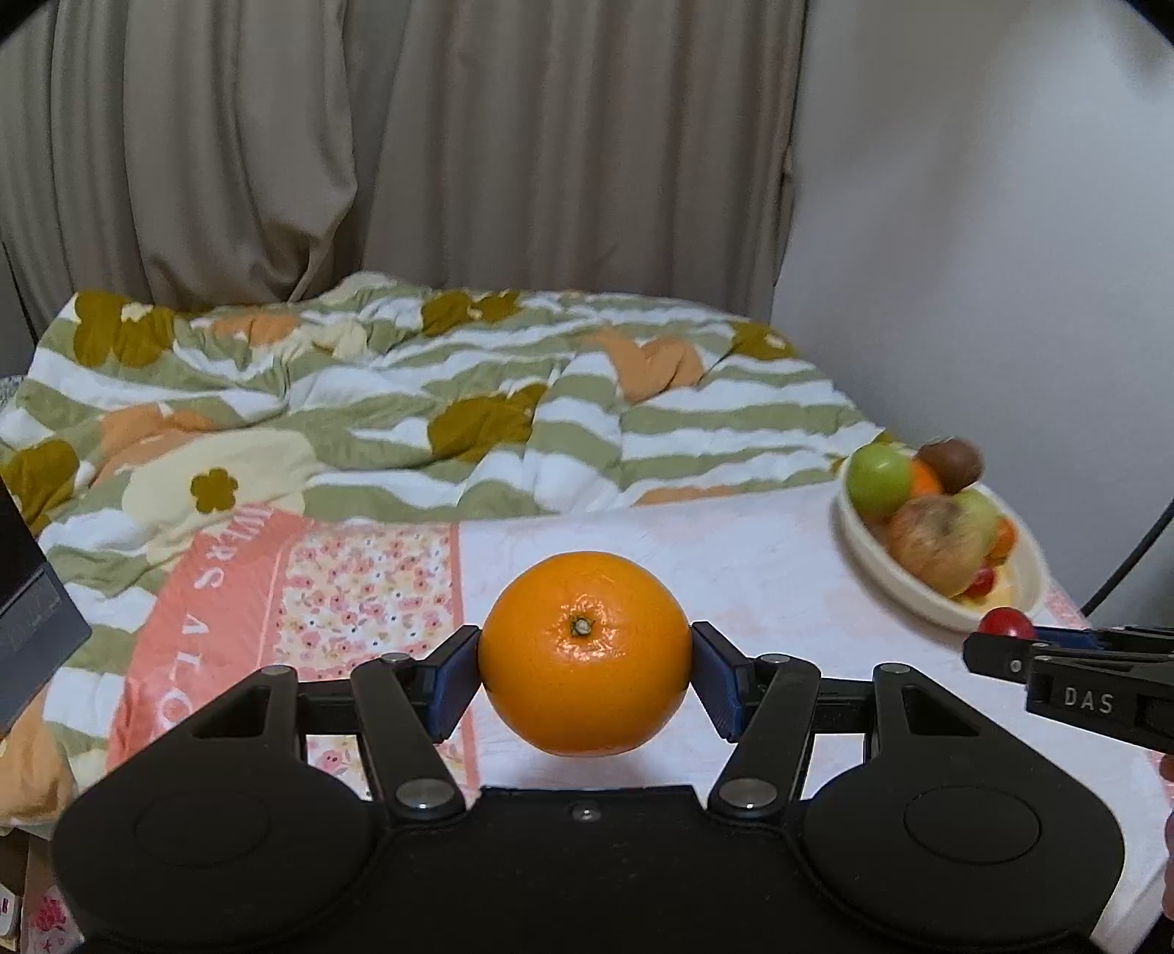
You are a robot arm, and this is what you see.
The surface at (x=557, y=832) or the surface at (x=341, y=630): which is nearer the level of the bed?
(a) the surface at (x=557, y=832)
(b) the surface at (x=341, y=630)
b
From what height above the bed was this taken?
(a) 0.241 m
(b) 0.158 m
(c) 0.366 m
a
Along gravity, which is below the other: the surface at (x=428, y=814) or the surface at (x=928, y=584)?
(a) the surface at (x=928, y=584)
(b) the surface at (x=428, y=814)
a
